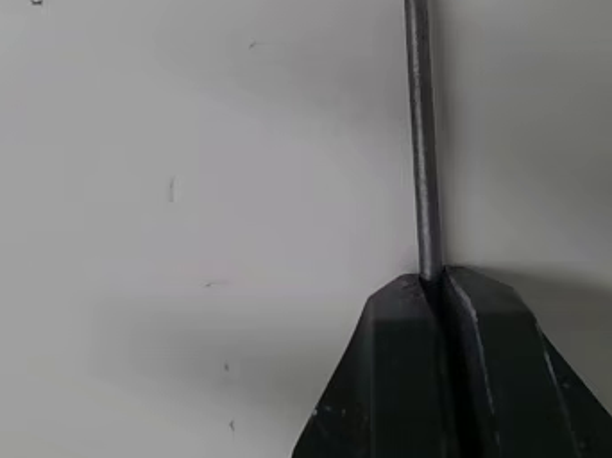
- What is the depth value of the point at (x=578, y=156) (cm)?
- I'd estimate 10.2 centimetres.
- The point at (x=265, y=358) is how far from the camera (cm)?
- Maybe 11.4 centimetres.
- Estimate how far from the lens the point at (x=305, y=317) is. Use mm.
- About 112 millimetres.
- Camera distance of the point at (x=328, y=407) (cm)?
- Looks like 7.0 centimetres.
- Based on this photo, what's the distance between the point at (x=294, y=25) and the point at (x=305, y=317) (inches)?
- Somewhere around 1.8 inches.
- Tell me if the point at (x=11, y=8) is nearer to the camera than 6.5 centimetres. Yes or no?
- No.
